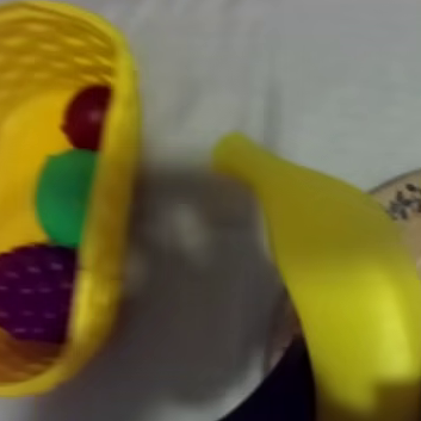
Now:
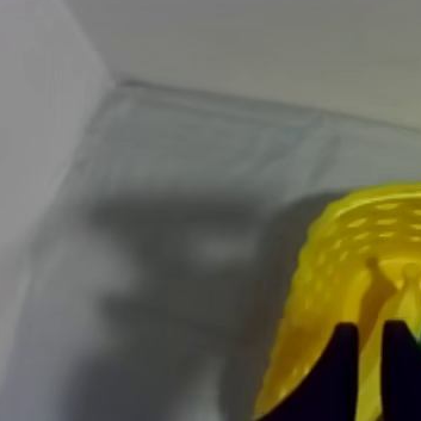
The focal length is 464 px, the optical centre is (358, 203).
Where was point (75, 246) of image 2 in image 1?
out of view
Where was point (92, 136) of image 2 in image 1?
out of view
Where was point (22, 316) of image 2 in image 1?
out of view
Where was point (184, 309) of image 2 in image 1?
out of view
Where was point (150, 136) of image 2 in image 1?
out of view
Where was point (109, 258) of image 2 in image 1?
out of view
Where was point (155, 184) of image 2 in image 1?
out of view
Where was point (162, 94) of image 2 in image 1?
out of view
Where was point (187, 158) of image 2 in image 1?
out of view
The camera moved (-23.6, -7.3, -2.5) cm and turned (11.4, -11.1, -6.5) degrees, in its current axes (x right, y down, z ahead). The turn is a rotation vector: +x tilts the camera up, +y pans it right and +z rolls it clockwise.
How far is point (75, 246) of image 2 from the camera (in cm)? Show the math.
Match in image 1: out of view, so can't triangulate
Depth ~ 39.5 cm
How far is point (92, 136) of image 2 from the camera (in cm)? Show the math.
Match in image 1: out of view, so can't triangulate
Depth ~ 43.9 cm
